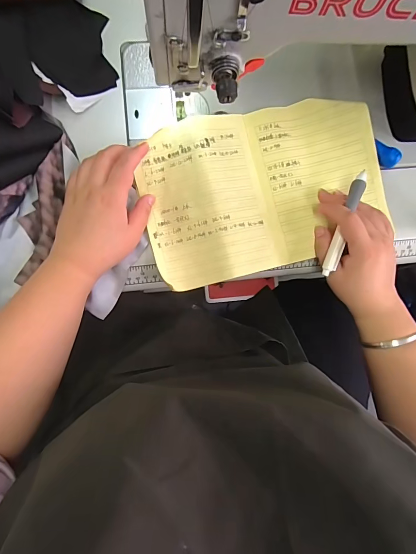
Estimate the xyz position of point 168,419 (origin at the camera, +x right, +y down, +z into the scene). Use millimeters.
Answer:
(-27, 100, 224)

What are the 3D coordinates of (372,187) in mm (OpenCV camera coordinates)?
(203, -111, 394)

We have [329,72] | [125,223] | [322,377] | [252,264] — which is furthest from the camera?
[329,72]

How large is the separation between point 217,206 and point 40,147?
194 mm

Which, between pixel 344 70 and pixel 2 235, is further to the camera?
pixel 344 70

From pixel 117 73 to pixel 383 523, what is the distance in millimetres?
482

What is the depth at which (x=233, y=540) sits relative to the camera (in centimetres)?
17.8

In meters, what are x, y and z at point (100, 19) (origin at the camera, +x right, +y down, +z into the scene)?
(-0.130, -0.312, 0.387)

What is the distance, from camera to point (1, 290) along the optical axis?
35.1 cm

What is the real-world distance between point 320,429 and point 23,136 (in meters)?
0.363

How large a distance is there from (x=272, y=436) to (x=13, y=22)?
0.435 m

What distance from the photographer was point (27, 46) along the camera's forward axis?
32.6cm

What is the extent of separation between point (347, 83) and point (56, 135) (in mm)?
359

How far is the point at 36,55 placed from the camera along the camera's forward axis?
1.092ft

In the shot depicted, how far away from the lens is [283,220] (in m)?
0.385

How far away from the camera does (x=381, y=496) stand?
18.8 centimetres

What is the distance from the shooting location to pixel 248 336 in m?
0.491

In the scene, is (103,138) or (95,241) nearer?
(95,241)

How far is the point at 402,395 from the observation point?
345mm

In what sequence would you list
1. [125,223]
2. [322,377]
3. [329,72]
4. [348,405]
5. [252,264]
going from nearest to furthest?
[348,405] → [322,377] → [125,223] → [252,264] → [329,72]

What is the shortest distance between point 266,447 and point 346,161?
13.26 inches

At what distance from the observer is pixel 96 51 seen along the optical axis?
0.380 metres

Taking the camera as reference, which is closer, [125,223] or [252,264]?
[125,223]
